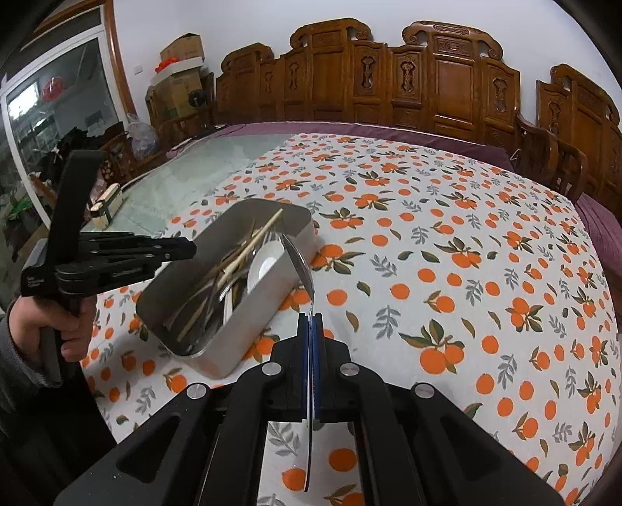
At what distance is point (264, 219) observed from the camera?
317 millimetres

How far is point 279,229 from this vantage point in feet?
1.046

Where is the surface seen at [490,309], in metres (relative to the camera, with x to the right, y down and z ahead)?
(0.196, 0.051, 0.202)

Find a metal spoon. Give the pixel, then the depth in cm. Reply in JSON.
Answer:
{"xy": [299, 265], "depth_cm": 14.5}

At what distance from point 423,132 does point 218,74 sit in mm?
1707

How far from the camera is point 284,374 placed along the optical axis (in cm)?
7.7

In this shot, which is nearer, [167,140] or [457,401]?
[457,401]

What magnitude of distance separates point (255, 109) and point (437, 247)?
167.0 cm

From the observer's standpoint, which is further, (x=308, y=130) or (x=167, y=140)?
(x=167, y=140)

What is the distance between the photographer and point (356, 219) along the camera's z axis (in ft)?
1.099

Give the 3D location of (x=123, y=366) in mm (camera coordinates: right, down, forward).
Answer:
(-227, 127, 206)

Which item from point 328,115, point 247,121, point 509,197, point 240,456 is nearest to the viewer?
point 240,456

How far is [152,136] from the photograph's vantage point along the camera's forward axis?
140.8 cm

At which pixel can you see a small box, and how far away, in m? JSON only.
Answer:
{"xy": [107, 206], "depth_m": 0.497}

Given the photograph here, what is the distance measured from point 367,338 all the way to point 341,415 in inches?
5.98

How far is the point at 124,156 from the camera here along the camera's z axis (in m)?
1.119

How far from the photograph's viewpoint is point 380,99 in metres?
1.002

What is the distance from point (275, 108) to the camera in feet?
4.436

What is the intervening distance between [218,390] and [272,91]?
1.727 m
